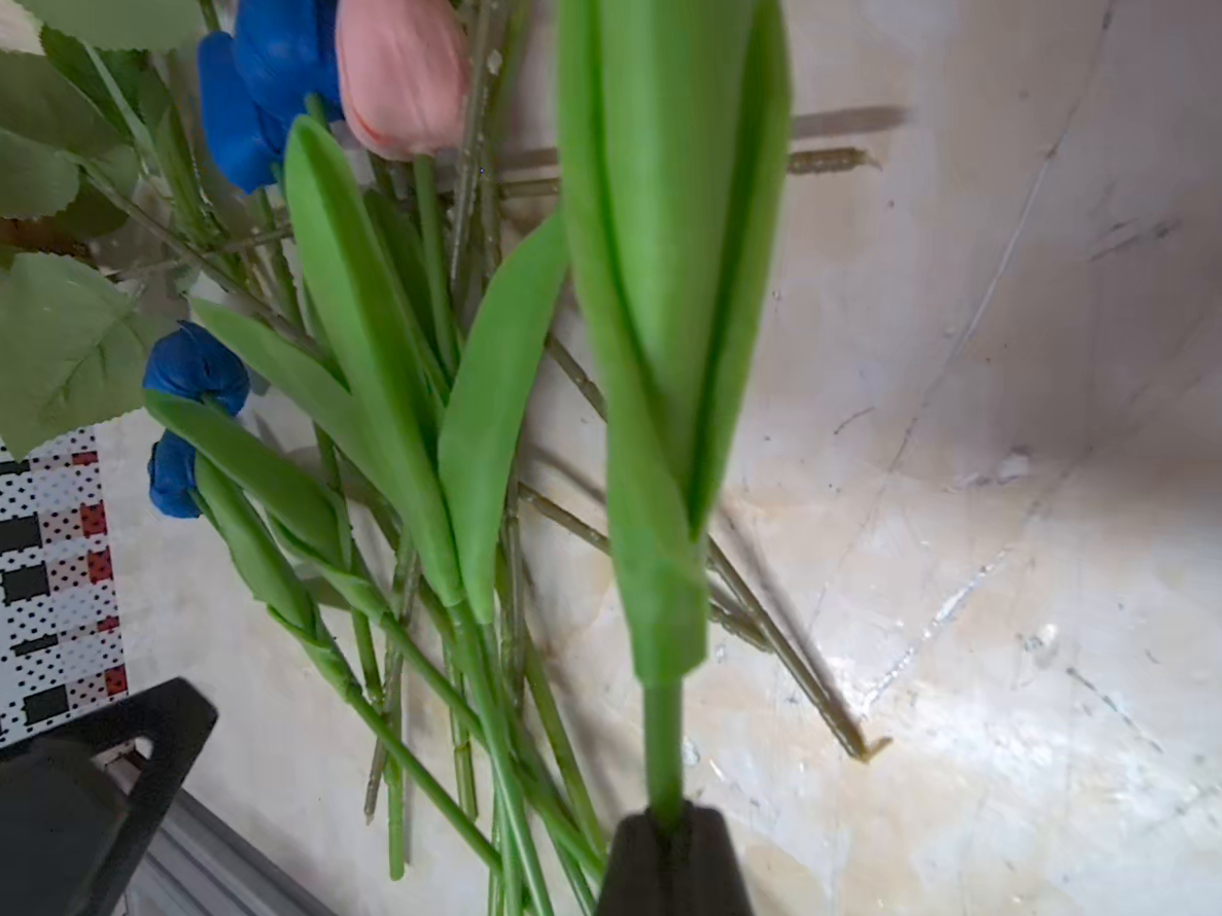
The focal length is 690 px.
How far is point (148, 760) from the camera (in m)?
0.181
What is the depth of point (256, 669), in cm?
34.4
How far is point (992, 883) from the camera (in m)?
0.160
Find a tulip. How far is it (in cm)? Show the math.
Position in the image: (399, 35)
Edges: (337, 54), (464, 39)
Apparent span = √((464 - 337)² + (54 - 39)²) = 128 px
Physical span ≈ 3.1 cm
Depth = focal length · physical span / apparent span = 690 · 3.1 / 128 = 16.7 cm
